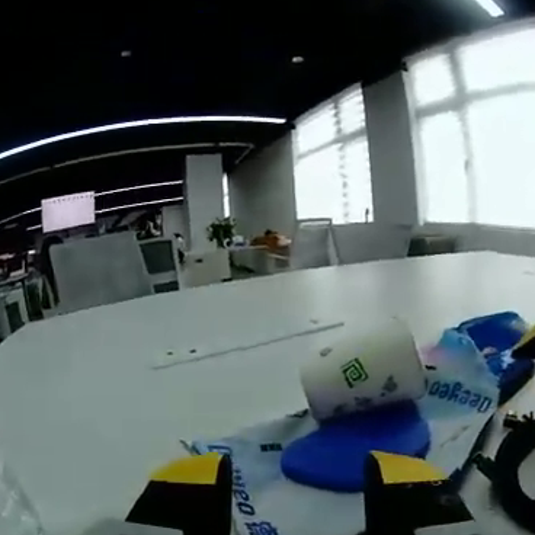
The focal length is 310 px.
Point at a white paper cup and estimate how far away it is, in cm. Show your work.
Pixel: (371, 371)
Edges: (304, 392), (417, 354)
Size in pixels = sqrt((417 - 304)**2 + (392 - 354)**2) = 119 px
Actual size ~ 8.3 cm
Distance = focal length * actual size / size in pixels = 310 * 8.3 / 119 = 21.6 cm
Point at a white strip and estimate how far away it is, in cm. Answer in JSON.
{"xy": [89, 131], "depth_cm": 277.3}
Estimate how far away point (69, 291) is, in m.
0.993
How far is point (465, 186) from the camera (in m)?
2.101
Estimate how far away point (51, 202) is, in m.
2.187
